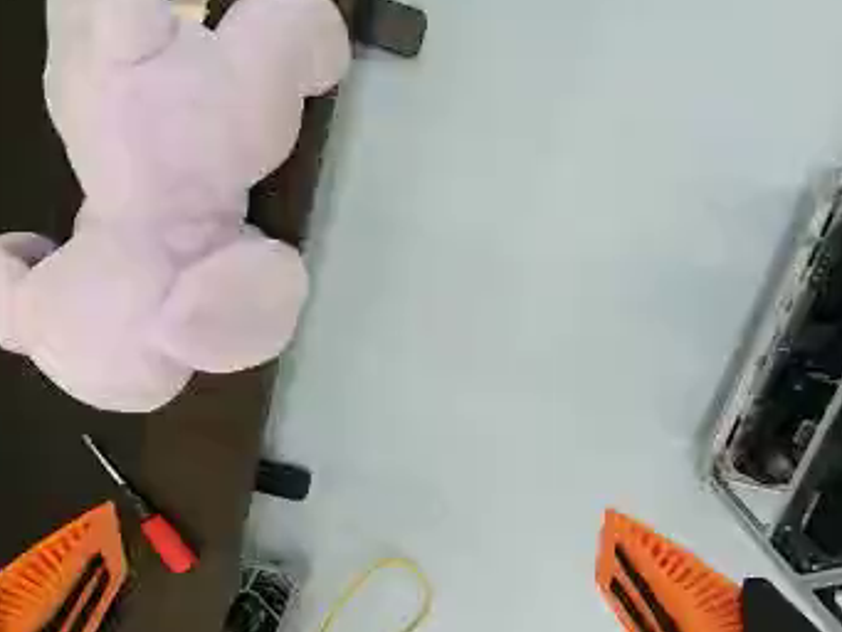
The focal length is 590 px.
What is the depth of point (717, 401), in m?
1.087
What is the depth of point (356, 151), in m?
1.033
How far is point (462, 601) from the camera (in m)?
1.321
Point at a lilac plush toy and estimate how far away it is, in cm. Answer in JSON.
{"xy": [176, 114], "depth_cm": 33.9}
